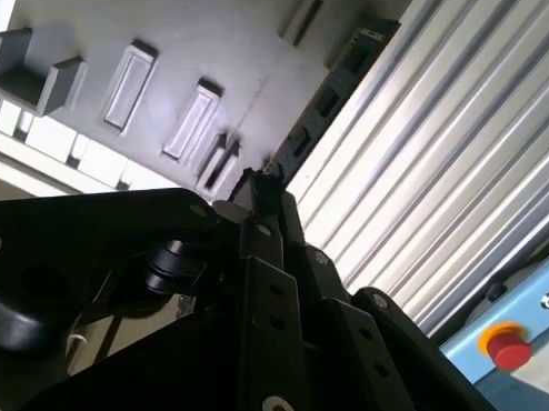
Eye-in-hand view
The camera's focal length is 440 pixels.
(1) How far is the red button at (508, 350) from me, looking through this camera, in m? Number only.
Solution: 0.327
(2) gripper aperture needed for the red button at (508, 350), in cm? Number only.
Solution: 2.8
